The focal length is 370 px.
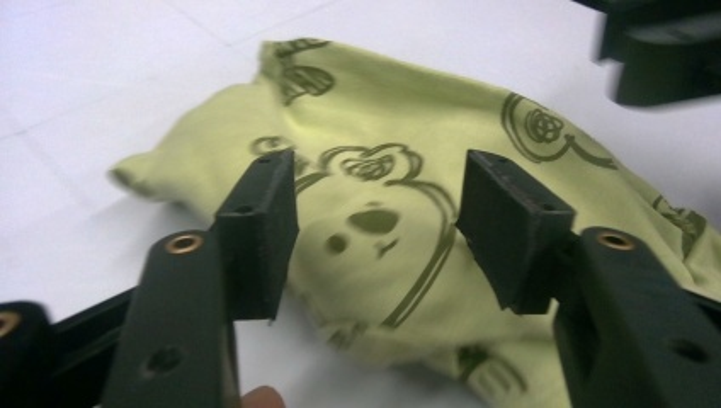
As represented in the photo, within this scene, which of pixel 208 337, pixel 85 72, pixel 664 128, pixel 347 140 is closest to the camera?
pixel 208 337

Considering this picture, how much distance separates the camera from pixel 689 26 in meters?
0.11

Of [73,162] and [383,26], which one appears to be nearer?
[73,162]

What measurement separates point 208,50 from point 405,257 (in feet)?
0.67

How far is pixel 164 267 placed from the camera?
0.199ft

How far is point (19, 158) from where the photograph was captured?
170 millimetres

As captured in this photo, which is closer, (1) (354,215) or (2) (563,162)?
(1) (354,215)

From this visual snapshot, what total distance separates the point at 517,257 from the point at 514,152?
8.7cm

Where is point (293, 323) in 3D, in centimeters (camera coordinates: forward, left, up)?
(14.0, 2.6, -4.5)

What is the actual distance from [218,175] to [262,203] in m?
0.05

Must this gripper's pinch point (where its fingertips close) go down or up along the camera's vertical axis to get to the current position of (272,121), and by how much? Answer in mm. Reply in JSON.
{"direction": "up", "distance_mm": 27}

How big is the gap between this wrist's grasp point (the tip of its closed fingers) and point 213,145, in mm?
60

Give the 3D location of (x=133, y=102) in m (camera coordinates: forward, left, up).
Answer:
(0.200, 0.124, 0.056)

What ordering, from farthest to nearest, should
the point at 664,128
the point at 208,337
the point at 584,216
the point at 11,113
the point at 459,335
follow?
the point at 664,128, the point at 11,113, the point at 584,216, the point at 459,335, the point at 208,337

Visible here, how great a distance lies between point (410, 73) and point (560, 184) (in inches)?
3.05

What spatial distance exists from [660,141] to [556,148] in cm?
14.8

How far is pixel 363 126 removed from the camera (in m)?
0.16

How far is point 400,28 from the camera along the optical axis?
28.1cm

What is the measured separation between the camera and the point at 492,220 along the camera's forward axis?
3.25 inches

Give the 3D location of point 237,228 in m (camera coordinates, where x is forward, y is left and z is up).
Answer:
(0.069, 0.023, -0.005)

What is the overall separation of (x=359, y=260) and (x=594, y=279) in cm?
6.2

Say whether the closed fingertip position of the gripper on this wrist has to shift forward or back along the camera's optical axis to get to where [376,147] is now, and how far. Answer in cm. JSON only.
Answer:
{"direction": "forward", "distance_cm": 4.7}

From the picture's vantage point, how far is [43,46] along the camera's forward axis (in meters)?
0.22

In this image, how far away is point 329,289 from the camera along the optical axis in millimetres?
106

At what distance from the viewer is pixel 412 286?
10.5cm

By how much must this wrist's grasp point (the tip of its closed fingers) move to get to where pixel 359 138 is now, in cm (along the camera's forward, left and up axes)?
(5.0, 0.5, 2.3)

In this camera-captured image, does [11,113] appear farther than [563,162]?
Yes
